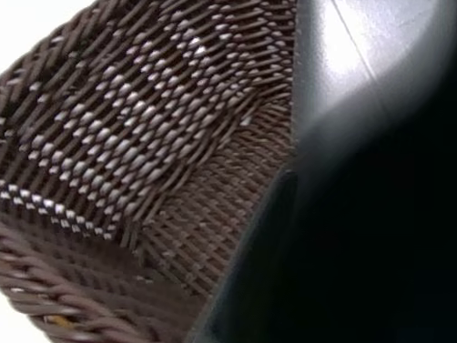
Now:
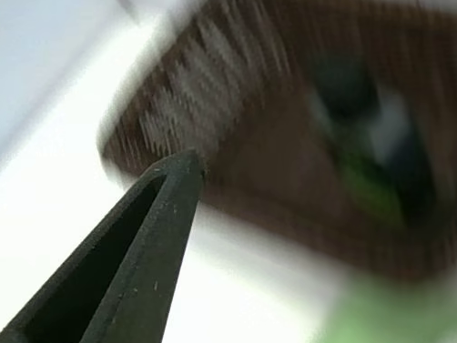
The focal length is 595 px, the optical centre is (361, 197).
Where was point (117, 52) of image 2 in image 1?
hidden
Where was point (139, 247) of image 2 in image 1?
on the gripper
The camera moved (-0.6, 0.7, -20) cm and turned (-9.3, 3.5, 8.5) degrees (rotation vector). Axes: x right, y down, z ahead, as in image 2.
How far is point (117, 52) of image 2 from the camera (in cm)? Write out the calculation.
Same point in image 1: hidden, so can't triangulate
Estimated depth ≈ 66.7 cm
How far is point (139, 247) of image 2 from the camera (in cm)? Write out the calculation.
Same point in image 1: it moves with the camera, so can't triangulate
Estimated depth ≈ 9.6 cm
